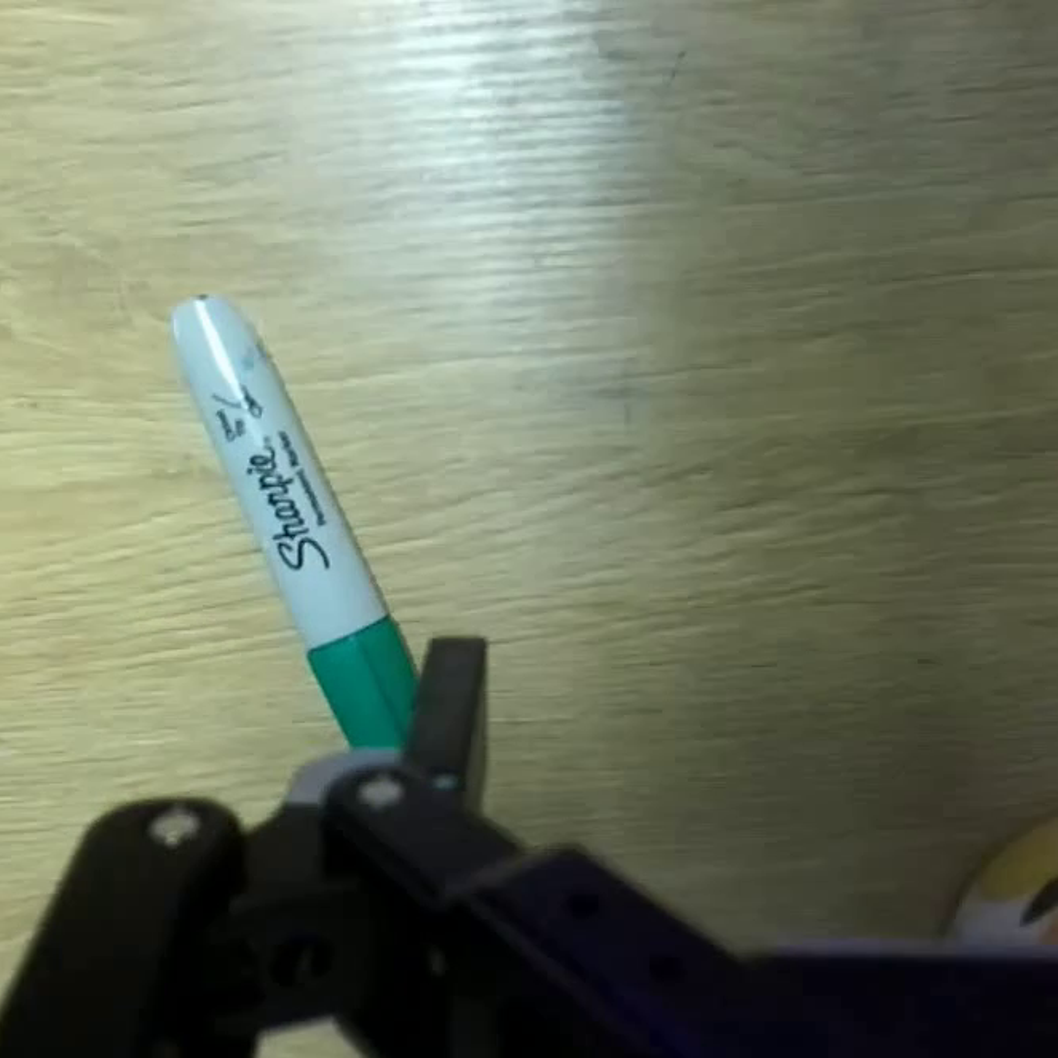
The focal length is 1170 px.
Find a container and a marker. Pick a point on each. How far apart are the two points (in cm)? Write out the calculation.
Container: at (1034, 888), depth ≈ 27.9 cm
Marker: at (281, 477), depth ≈ 28.7 cm
Difference in the image plane ≈ 20.6 cm
Depth difference = 28.7 − 27.9 = 0.8 cm
Distance = √(difference in the image plane² + depth difference²) = √(20.6² + 0.8²) = 20.6 cm
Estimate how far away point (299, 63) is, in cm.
28.5
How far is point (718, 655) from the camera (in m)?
0.303
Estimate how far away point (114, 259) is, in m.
0.292
